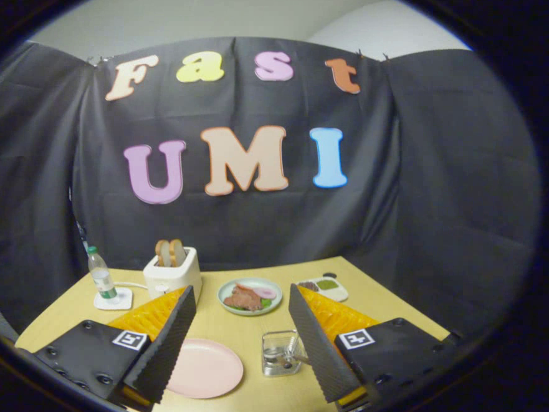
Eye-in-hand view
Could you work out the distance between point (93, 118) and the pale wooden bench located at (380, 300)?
about 150.2 cm

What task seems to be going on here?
It looks like a food preparation or serving task, perhaps making a meal with the toasted bread and the other food, though nothing is being held yet.

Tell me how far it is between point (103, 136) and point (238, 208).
about 76.6 cm

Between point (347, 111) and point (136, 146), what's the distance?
about 100.7 cm

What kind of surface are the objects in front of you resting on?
They are resting on a light wooden table.

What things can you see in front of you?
I can see a white toaster with bread in it, a bottle with a green cap, a plate of food, a pink plate, a small clear container, a white dish with sections, and colourful letters on a dark curtain.

